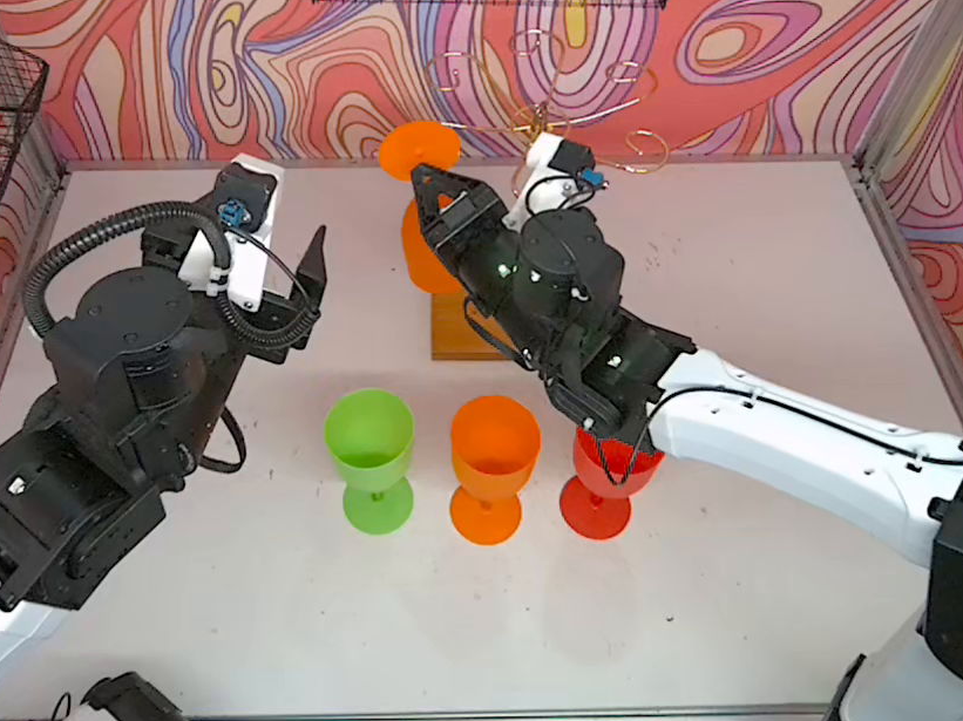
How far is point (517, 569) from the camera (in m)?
0.871
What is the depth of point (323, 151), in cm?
126.5
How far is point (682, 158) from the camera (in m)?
1.279
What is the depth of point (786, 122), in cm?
125.3
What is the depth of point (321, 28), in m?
1.115
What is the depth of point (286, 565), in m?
0.886
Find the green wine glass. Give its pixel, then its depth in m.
(373, 434), 0.838 m
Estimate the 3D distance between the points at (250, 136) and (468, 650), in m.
0.747
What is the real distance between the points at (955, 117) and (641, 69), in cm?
40.1
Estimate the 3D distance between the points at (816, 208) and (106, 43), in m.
1.003
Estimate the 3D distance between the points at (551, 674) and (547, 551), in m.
0.115
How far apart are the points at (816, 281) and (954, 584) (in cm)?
71.5
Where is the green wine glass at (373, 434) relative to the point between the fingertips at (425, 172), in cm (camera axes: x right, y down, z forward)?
-5.0, 24.7, 9.0
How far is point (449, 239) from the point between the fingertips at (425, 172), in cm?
11.0
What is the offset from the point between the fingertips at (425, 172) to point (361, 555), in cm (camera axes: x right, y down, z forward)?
-6.5, 38.1, 13.5
